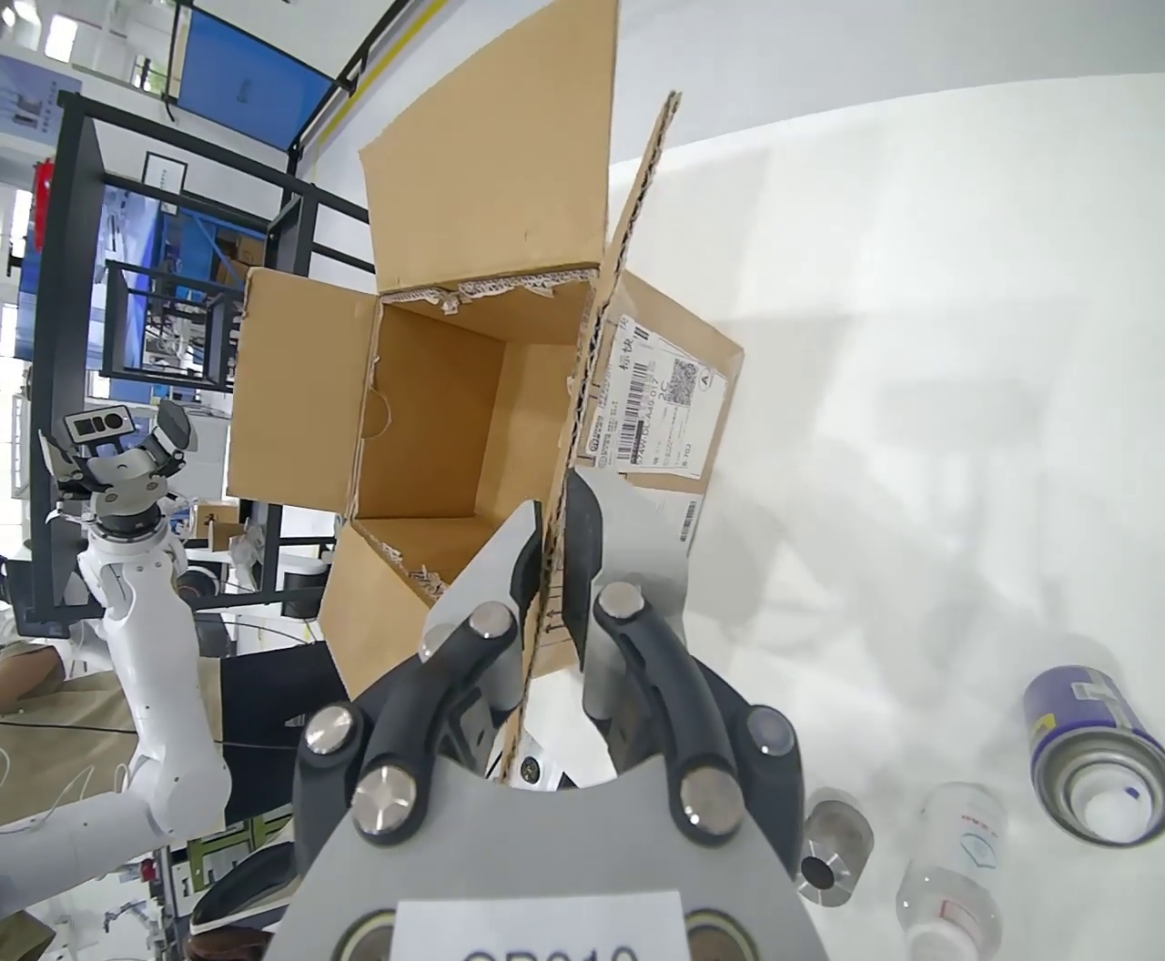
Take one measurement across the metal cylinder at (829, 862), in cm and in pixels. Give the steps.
Physical size ~ 5.5 cm
Edge pixels: (816, 903), (848, 805)
Size in the image = sqrt((848 - 816)**2 + (903 - 805)**2) = 103 px
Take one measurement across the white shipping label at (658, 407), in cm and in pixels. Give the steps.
Physical size ~ 7.5 cm
Edge pixels: (642, 471), (675, 346)
Size in the image = sqrt((675 - 642)**2 + (471 - 346)**2) = 129 px
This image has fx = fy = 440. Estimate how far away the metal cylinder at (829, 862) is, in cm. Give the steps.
Depth = focal length * physical size / size in the image = 440 * 5.5 / 103 = 23.5 cm
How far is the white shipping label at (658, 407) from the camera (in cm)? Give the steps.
Depth = focal length * physical size / size in the image = 440 * 7.5 / 129 = 25.6 cm
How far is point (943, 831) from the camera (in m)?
0.188
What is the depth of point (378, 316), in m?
0.423
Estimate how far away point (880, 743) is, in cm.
24.9
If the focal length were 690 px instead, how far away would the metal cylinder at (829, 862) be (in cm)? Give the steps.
Depth = focal length * physical size / size in the image = 690 * 5.5 / 103 = 36.8 cm
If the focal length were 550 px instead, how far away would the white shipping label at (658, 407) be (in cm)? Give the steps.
Depth = focal length * physical size / size in the image = 550 * 7.5 / 129 = 32.0 cm
